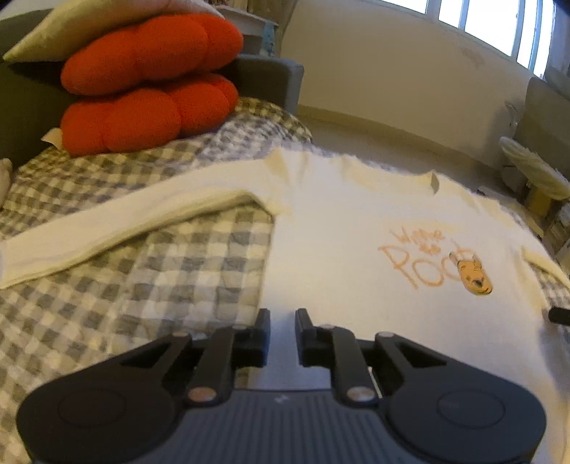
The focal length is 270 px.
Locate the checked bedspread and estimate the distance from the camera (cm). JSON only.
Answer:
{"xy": [146, 271], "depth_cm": 20.4}

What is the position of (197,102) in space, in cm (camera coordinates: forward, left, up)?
(41.9, 15.1, 22.8)

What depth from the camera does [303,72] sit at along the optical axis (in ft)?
2.198

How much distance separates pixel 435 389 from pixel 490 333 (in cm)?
20.6

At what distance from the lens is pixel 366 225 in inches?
11.07

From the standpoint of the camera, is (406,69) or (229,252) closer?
(229,252)

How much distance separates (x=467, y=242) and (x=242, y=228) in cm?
27.6

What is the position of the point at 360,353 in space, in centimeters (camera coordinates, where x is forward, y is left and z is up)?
(8.6, -2.7, -4.2)

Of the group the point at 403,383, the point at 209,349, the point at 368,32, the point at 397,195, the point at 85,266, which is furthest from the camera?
the point at 368,32

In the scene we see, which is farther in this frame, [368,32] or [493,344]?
[368,32]

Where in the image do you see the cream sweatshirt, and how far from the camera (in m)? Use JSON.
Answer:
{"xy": [357, 227], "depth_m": 0.274}

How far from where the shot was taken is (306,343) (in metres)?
0.107

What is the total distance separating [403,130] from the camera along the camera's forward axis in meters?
1.988

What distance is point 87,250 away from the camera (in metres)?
0.213

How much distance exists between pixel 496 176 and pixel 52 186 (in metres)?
2.877

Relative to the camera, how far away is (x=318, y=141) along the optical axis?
1.690 meters

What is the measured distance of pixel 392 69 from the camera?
1.722m

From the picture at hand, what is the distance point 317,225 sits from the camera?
26.3cm

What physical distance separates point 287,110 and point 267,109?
6.2cm
